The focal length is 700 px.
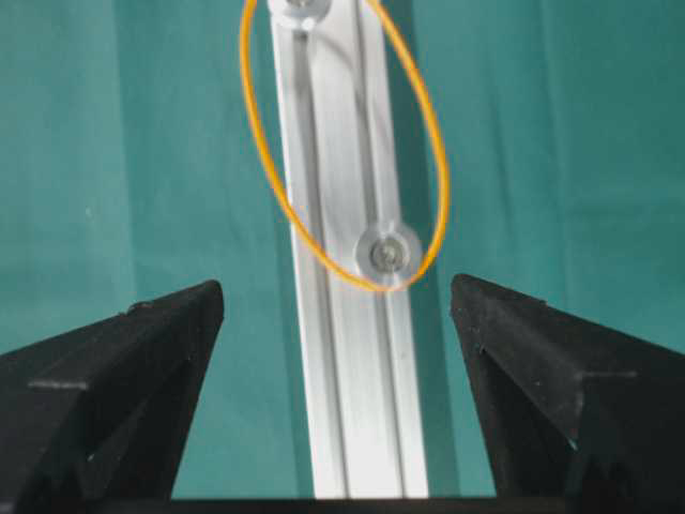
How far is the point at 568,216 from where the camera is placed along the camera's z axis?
402 millimetres

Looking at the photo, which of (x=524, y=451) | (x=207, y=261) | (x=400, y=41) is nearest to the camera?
(x=524, y=451)

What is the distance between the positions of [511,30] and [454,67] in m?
0.04

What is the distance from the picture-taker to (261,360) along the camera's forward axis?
38.7 cm

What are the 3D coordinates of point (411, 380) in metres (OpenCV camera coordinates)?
(0.039, 0.060, 0.369)

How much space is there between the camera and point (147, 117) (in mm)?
387

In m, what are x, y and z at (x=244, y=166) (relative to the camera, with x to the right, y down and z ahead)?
(-0.052, -0.057, 0.390)

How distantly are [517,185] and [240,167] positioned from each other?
6.25 inches

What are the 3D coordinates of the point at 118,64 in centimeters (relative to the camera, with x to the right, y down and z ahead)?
(-12.2, -11.3, 38.7)

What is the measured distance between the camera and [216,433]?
384 millimetres

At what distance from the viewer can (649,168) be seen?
1.331 ft

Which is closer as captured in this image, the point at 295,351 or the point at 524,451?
the point at 524,451

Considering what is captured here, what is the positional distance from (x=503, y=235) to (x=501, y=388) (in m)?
0.28

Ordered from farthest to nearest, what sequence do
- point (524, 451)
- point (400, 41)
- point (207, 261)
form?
point (207, 261), point (400, 41), point (524, 451)

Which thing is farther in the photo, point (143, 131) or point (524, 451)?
point (143, 131)

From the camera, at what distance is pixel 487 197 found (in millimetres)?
399

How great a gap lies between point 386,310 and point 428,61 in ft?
0.48

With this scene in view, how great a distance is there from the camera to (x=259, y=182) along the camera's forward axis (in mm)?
390

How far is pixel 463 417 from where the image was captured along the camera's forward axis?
1.296 feet

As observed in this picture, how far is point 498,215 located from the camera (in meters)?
0.40

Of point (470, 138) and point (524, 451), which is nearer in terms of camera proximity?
point (524, 451)

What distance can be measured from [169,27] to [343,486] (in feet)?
0.89

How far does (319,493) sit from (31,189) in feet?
0.74
